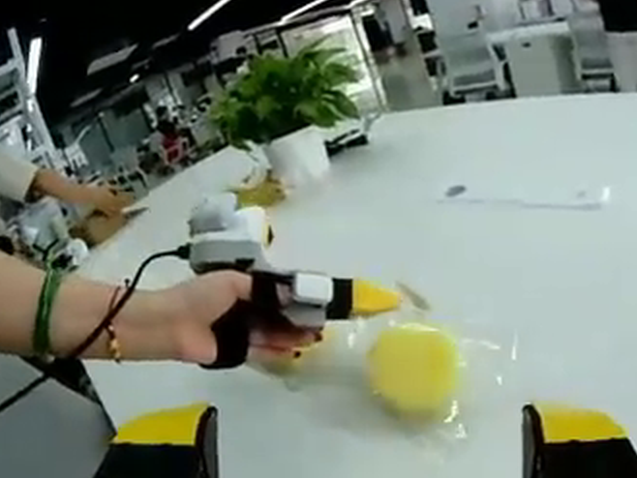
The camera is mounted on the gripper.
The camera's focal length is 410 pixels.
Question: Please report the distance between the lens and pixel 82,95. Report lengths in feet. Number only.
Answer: 16.9

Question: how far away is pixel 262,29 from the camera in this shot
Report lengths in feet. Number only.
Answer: 17.8

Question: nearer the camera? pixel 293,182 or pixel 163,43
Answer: pixel 293,182

